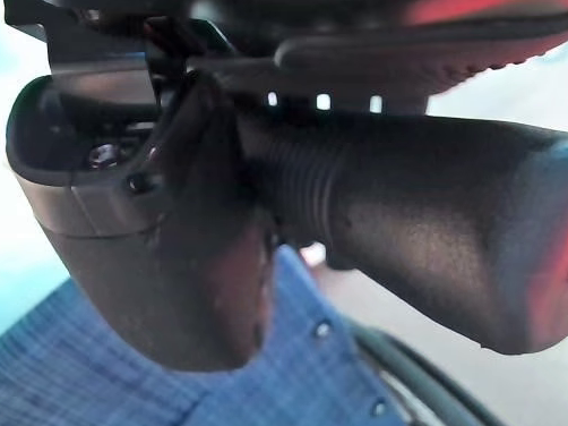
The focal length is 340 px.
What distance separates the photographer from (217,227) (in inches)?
2.86

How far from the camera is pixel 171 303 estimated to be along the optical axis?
0.073 m

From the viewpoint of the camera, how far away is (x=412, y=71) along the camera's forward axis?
5.9cm

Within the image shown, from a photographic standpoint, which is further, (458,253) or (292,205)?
(292,205)

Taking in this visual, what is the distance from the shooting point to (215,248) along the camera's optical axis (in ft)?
0.242

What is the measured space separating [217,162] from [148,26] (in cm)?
2.6

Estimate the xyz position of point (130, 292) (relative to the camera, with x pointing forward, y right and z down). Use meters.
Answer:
(0.070, -0.030, 0.016)

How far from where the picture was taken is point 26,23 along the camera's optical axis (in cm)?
5.7

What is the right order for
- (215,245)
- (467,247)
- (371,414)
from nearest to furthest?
1. (467,247)
2. (215,245)
3. (371,414)

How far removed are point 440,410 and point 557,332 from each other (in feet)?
0.810

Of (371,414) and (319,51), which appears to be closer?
(319,51)

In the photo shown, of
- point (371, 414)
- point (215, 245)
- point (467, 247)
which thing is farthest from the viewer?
point (371, 414)

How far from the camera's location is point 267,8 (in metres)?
0.048

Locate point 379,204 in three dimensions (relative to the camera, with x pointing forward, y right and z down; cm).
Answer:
(6.1, 1.7, -0.2)

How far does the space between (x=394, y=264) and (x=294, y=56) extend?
0.040 m

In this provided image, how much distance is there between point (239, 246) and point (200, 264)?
12mm

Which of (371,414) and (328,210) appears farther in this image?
(371,414)

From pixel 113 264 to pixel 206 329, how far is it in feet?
0.083

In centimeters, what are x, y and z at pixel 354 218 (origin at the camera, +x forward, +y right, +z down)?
(6.5, 1.4, 0.1)

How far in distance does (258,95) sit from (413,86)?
0.033 meters

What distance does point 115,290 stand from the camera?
70 millimetres

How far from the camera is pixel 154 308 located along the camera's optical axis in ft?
0.238

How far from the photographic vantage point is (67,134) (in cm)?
6.3
